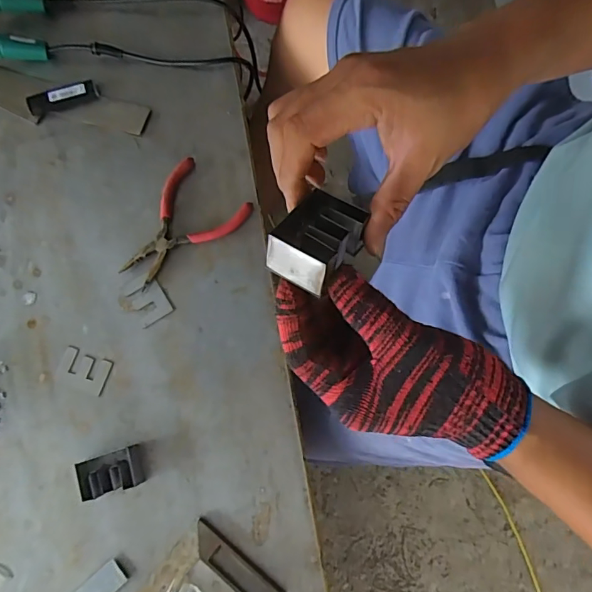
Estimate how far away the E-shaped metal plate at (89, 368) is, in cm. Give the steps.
Edge pixels: (60, 361), (108, 380)
Actual span across the view ≈ 5.4 cm
Span in the image = sqrt((108 - 60)^2 + (380 - 361)^2) = 52 px
Focal length ≈ 460 px
Distance from the camera = focal length * actual span / span in the image = 460 * 5.4 / 52 = 47.8 cm
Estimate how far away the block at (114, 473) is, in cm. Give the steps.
Edge pixels: (78, 482), (145, 462)
Actual span across the view ≈ 6.9 cm
Span in the image = sqrt((145 - 78)^2 + (482 - 462)^2) = 70 px
Distance from the camera = focal length * actual span / span in the image = 460 * 6.9 / 70 = 45.3 cm
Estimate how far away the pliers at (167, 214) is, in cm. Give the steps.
Edge pixels: (119, 271), (251, 202)
Actual span across the view ≈ 16.5 cm
Span in the image = sqrt((251 - 119)^2 + (271 - 202)^2) = 149 px
Distance from the camera = focal length * actual span / span in the image = 460 * 16.5 / 149 = 50.9 cm
